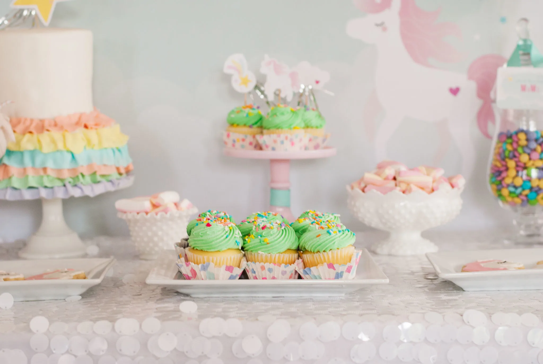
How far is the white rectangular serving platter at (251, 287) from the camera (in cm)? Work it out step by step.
Edges: (146, 278), (384, 273)
True size ~ 36.0 cm
Size in pixels = sqrt((384 - 146)**2 + (278 - 273)**2) = 238 px
Focal length ~ 560 px
Distance from the camera = focal length * true size / size in pixels = 560 * 36.0 / 238 = 84.7 cm
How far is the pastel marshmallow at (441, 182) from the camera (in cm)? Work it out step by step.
Edges: (432, 187), (450, 183)
True size ~ 3.7 cm
Size in pixels = sqrt((450 - 432)**2 + (187 - 183)**2) = 18 px
Distance from the camera = focal length * true size / size in pixels = 560 * 3.7 / 18 = 115.1 cm
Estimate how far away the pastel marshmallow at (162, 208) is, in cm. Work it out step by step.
Edges: (149, 212), (175, 204)
True size ~ 5.4 cm
Size in pixels = sqrt((175 - 149)**2 + (212 - 204)**2) = 27 px
Distance from the camera = focal length * true size / size in pixels = 560 * 5.4 / 27 = 112.0 cm
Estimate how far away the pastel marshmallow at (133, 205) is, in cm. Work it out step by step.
Edges: (115, 205), (151, 204)
True size ~ 7.3 cm
Size in pixels = sqrt((151 - 115)**2 + (205 - 204)**2) = 36 px
Distance from the camera = focal length * true size / size in pixels = 560 * 7.3 / 36 = 113.6 cm
